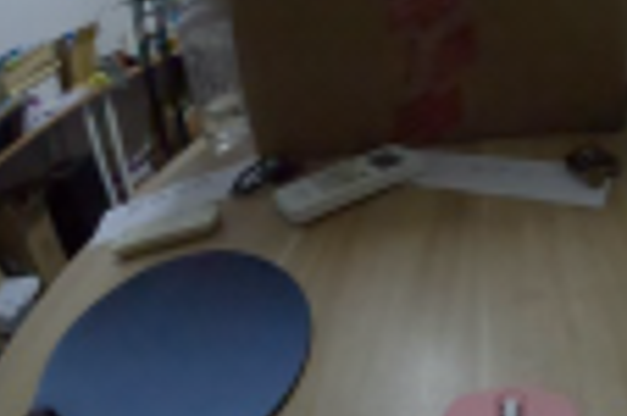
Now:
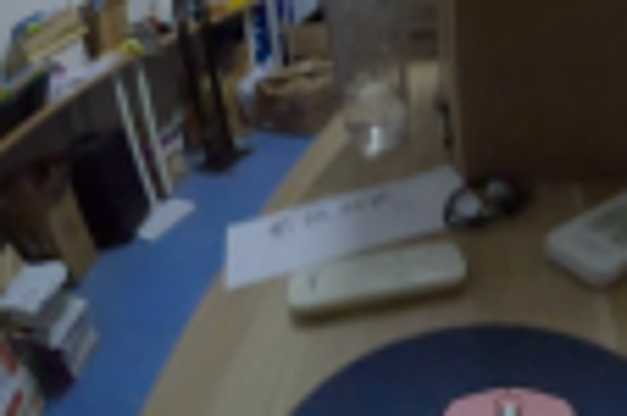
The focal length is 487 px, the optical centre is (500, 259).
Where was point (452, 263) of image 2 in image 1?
[206, 214]
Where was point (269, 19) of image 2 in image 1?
hidden
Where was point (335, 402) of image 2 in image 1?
[108, 300]
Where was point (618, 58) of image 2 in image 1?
[356, 43]
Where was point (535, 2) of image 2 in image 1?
[283, 13]
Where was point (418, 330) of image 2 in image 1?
[173, 259]
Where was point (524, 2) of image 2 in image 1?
[275, 15]
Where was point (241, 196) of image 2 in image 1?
hidden
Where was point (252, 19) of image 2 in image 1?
hidden
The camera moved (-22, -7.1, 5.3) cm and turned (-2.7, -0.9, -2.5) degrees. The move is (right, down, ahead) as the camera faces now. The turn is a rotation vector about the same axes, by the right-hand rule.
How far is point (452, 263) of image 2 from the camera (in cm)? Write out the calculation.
Match in image 1: (206, 214)
Lens distortion: too large to triangulate
Depth by eye ≈ 32.5 cm
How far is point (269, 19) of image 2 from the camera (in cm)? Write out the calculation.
Match in image 1: hidden, so can't triangulate
Depth by eye ≈ 260.1 cm
